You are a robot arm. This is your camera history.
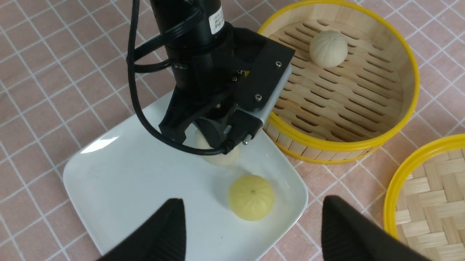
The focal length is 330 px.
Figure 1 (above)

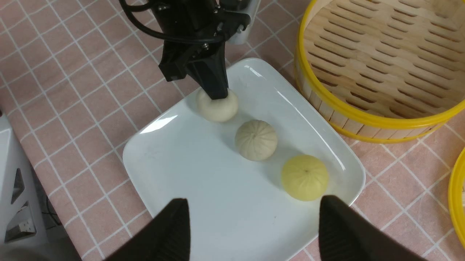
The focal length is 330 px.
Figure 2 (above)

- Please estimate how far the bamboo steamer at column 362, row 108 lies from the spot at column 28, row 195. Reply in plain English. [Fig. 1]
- Close to 45.0 cm.
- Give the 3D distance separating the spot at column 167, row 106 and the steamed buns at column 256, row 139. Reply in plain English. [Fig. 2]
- About 15.3 cm.
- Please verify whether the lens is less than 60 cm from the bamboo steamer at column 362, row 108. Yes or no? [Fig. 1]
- yes
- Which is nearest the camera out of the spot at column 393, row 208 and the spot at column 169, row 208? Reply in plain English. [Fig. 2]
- The nearer one is the spot at column 169, row 208.
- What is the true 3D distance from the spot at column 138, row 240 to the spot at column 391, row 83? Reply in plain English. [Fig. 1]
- roughly 45.8 cm
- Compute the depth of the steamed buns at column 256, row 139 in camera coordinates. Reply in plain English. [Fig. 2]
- It's about 39.4 cm away.
